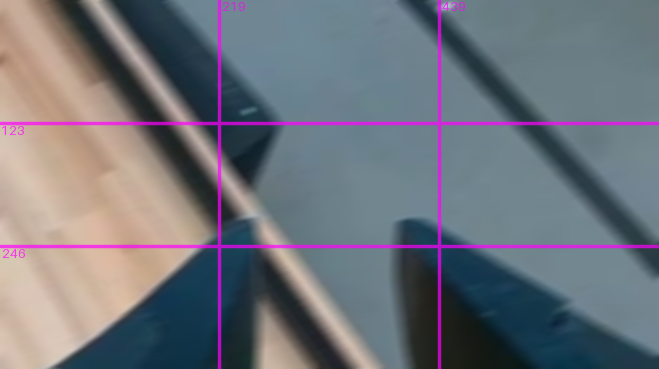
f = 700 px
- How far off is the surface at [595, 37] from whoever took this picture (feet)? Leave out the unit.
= 6.5
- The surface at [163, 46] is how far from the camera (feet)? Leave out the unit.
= 3.4
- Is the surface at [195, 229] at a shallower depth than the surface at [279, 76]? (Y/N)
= Y
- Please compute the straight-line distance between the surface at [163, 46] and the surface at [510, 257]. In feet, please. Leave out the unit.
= 3.1
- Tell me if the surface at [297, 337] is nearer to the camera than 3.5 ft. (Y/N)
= Y
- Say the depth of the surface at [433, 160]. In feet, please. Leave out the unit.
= 5.5
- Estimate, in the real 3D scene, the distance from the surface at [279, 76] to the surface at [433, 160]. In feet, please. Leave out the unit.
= 1.3
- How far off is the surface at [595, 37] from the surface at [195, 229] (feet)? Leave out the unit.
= 5.5
